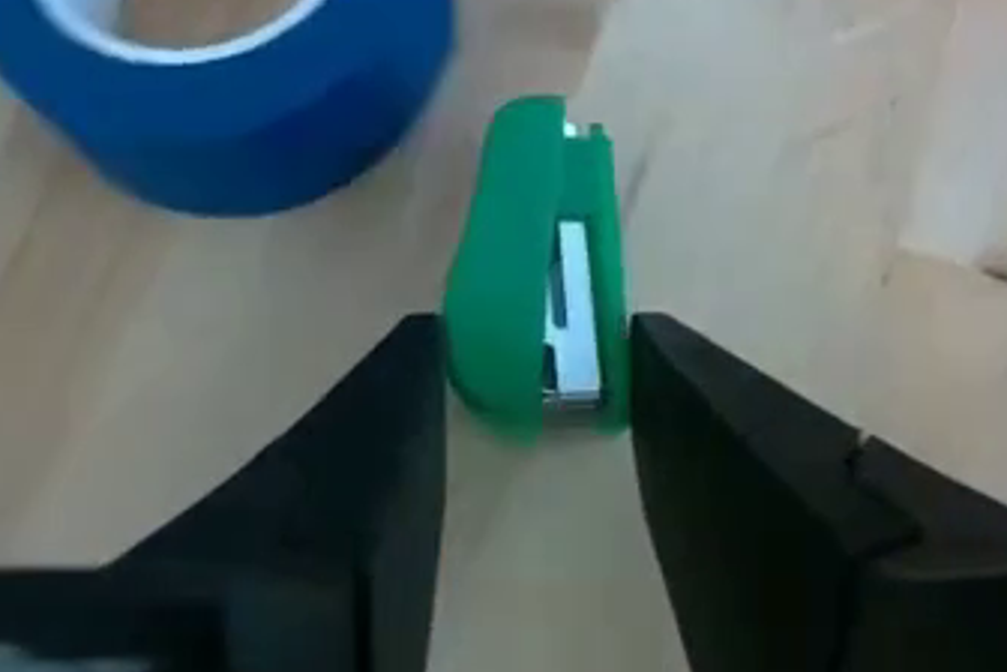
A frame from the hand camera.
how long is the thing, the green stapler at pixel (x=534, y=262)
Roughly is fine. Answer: 4 centimeters
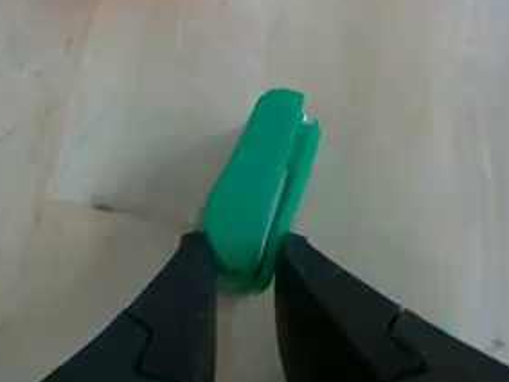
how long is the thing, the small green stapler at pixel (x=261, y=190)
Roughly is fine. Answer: 4 centimeters
